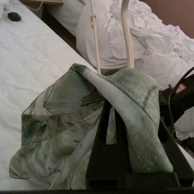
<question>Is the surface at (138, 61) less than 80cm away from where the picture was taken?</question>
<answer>No</answer>
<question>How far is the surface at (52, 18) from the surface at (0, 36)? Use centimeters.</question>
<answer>Somewhere around 86.6cm.</answer>
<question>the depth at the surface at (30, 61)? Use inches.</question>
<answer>Roughly 29.1in.</answer>
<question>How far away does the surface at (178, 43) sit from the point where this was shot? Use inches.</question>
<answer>It's 53.7in away.</answer>
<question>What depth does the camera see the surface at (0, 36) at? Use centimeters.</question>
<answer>The camera is 79.1cm from the surface at (0, 36).</answer>
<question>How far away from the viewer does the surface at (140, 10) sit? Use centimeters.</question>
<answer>Estimated at 143.1cm.</answer>
